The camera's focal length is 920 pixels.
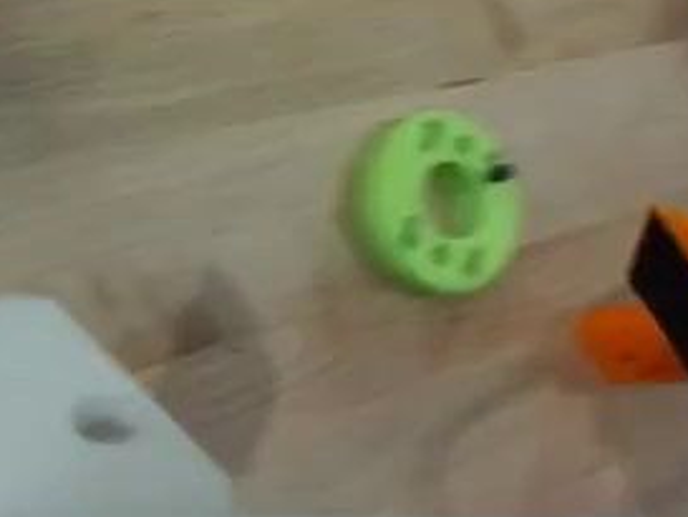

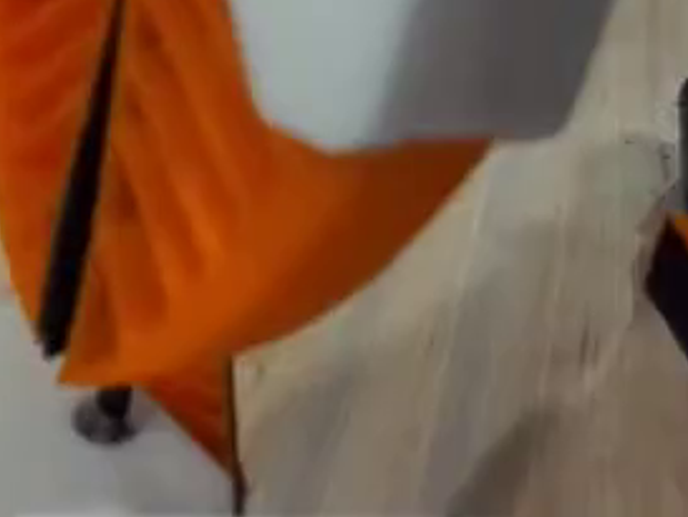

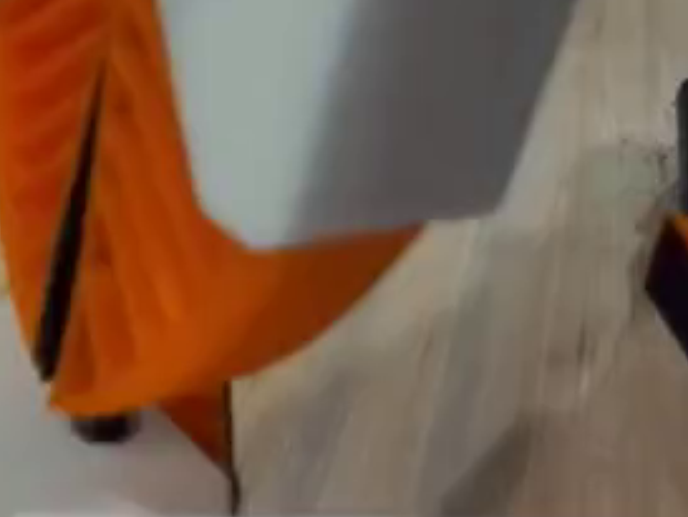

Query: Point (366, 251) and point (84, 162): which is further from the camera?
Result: point (84, 162)
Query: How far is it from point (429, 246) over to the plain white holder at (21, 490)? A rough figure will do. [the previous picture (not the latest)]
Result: ~35 cm
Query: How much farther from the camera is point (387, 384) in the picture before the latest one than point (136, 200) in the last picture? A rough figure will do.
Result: 26 cm
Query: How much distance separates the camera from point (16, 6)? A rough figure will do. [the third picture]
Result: ~14 cm
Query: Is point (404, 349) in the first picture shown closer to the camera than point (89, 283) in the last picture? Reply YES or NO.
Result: NO
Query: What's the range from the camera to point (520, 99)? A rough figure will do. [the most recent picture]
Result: ~11 cm
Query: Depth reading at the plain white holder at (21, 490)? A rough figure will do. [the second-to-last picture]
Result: ~12 cm
